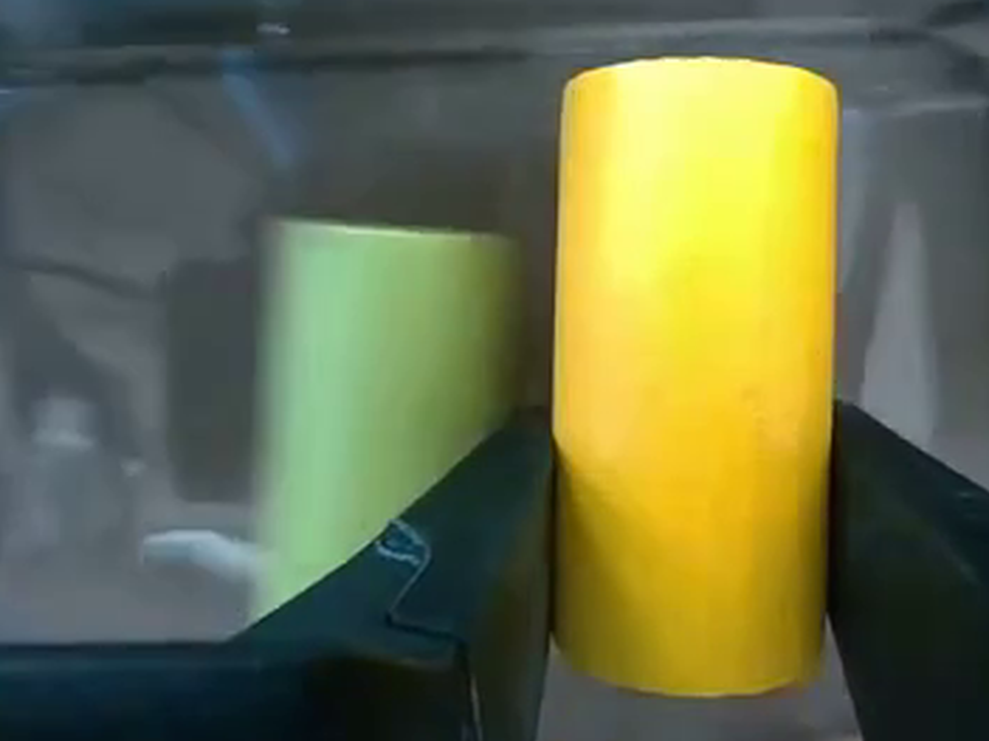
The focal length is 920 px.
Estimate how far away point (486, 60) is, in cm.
13.4
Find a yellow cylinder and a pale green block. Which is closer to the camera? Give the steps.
Yellow cylinder: pixel (697, 370), depth ≈ 8.6 cm
Pale green block: pixel (370, 407), depth ≈ 11.1 cm
Comparison: 8.6 < 11.1
Closer: yellow cylinder
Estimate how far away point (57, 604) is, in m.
0.134
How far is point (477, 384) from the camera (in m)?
0.114
